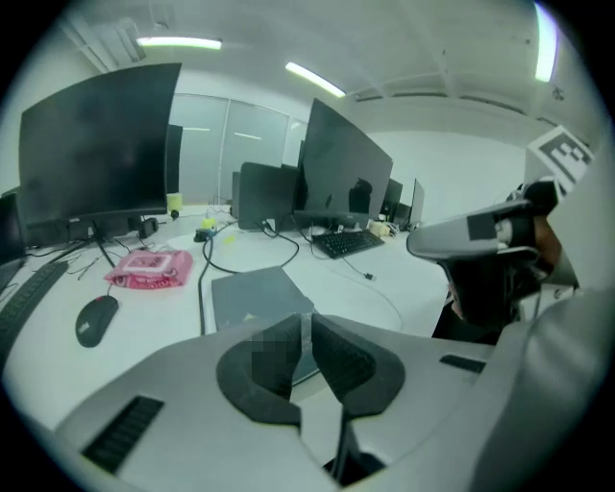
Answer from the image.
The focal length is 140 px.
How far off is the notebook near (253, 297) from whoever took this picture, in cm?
Approximately 21.9 cm.
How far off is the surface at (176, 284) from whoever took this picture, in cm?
Approximately 21.3 cm.
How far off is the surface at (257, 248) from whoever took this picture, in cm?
Approximately 43.8 cm.
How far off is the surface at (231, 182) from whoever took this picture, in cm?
Approximately 256.2 cm.
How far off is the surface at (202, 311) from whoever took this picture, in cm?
Approximately 18.0 cm.
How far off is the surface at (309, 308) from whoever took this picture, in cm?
Approximately 22.2 cm.
